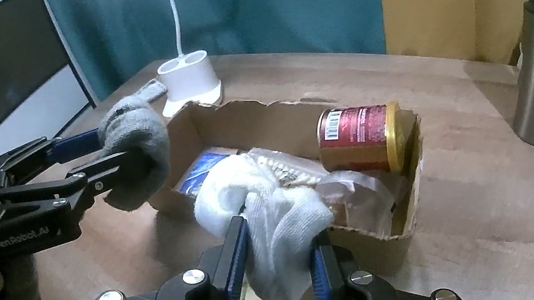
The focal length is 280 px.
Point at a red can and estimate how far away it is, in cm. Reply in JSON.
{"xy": [356, 139], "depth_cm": 19.8}
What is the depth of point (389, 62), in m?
0.423
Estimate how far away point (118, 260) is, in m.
0.258
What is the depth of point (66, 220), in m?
0.127
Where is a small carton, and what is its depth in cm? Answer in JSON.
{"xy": [283, 126], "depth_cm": 28.5}
